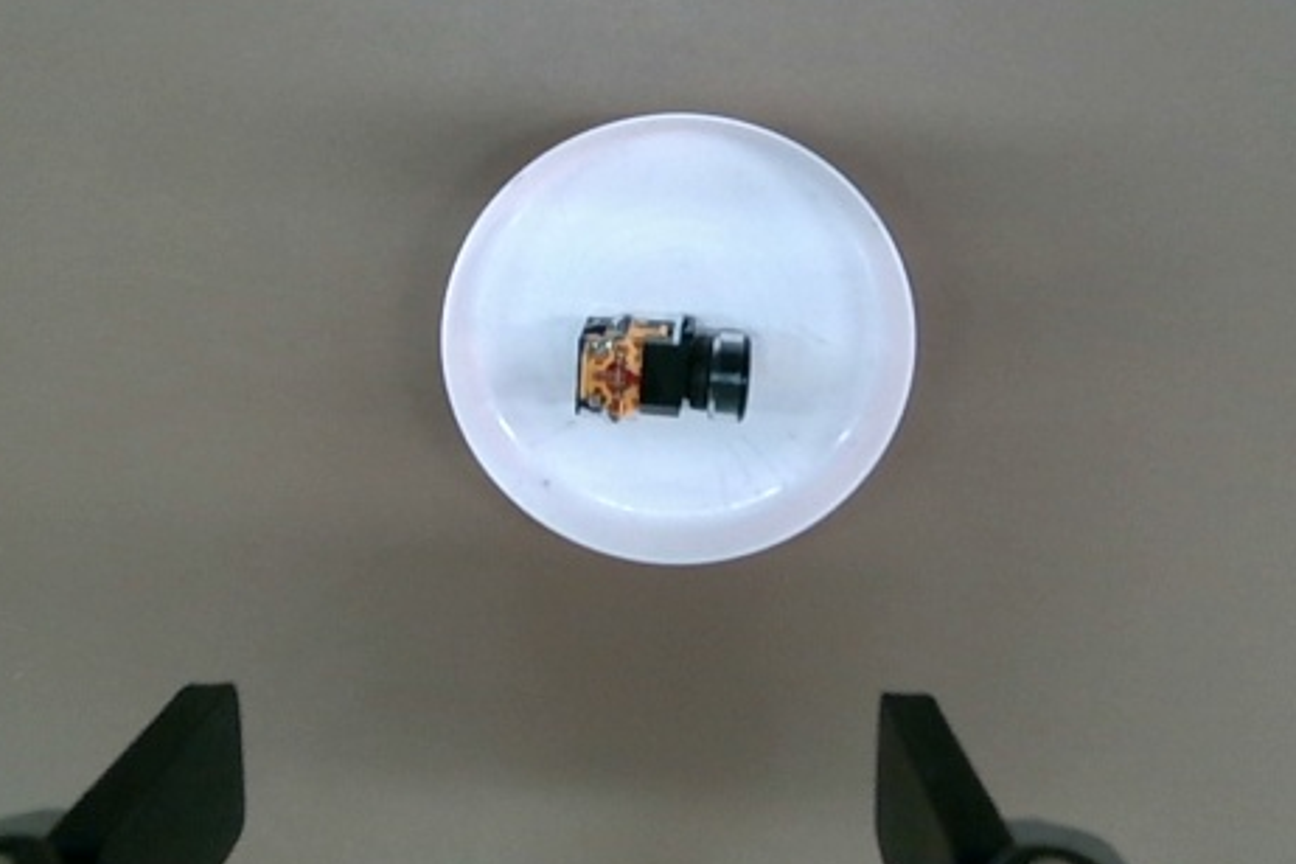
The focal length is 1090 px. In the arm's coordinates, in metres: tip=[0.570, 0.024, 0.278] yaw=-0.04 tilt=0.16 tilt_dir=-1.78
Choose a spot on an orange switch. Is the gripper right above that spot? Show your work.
Orange switch: pixel (655, 371)
Spot straight below the gripper: (624, 287)
Error right in the image ≈ 0.012 m
Error up in the image ≈ -0.026 m
Image right, in the arm's axes = (cos(yaw), sin(yaw)) = (cos(-0.04), sin(-0.04)) = (0.999, -0.040)
Image up, in the arm's axes = (-sin(yaw), cos(yaw)) = (0.040, 0.999)
Move = error right × image right + error up × image up = 0.012 × (0.999, -0.040) + (-0.026) × (0.040, 0.999) = (0.011, -0.026) m
New position = tip + move = (0.570, 0.024) + (0.011, -0.026) = (0.581, -0.002) m
Distance to move = √(0.011² + (-0.026)²) = 0.028 m
Lined up (within 0.02 m)? 0.028 ≥ 0.02, so no
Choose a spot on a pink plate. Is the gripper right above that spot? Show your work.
Pink plate: pixel (817, 225)
Spot straight below the gripper: (624, 287)
Error right in the image ≈ 0.075 m
Error up in the image ≈ 0.025 m
Image right, in the arm's axes = (cos(yaw), sin(yaw)) = (cos(-0.04), sin(-0.04)) = (0.999, -0.040)
Image up, in the arm's axes = (-sin(yaw), cos(yaw)) = (0.040, 0.999)
Move = error right × image right + error up × image up = 0.075 × (0.999, -0.040) + 0.025 × (0.040, 0.999) = (0.076, 0.022) m
New position = tip + move = (0.570, 0.024) + (0.076, 0.022) = (0.646, 0.046) m
Distance to move = √(0.076² + 0.022²) = 0.079 m
Lined up (within 0.02 m)? 0.079 ≥ 0.02, so no
